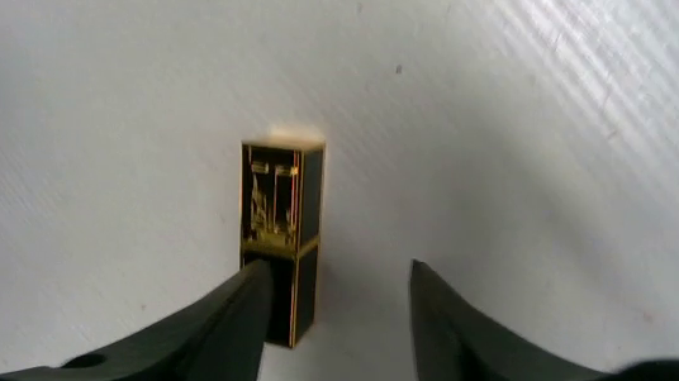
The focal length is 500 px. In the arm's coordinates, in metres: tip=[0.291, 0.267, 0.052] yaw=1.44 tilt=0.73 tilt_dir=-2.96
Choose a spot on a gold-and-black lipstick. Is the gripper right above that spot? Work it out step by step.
Gold-and-black lipstick: at (281, 238)
Where the gripper would land: (370, 242)
Offset right in the image ≈ -0.026 m
Offset up in the image ≈ 0.005 m
Image right, in the arm's axes = (cos(yaw), sin(yaw)) = (cos(1.44), sin(1.44)) = (0.130, 0.991)
Image up, in the arm's axes = (-sin(yaw), cos(yaw)) = (-0.991, 0.130)
Move = offset right * image right + offset up * image up = -0.026 * (0.130, 0.991) + 0.005 * (-0.991, 0.130) = (-0.008, -0.025) m
Goal = tip + move = (0.291, 0.267) + (-0.008, -0.025) = (0.283, 0.242) m
Length of the move = sqrt((-0.008)^2 + (-0.025)^2) = 0.026 m
Lined up (within 0.02 m)? 0.026 >= 0.02, so no
